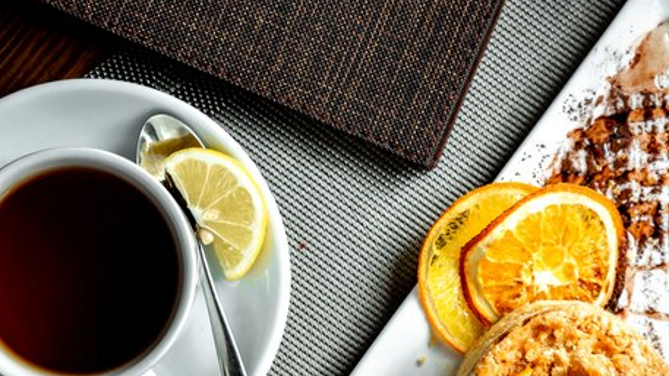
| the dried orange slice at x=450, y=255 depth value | 576 millimeters |
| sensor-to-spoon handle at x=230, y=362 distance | 529 millimeters |
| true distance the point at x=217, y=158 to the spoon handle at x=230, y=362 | 74 millimeters |
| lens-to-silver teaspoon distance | 529 millimeters |
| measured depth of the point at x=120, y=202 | 515 millimeters |
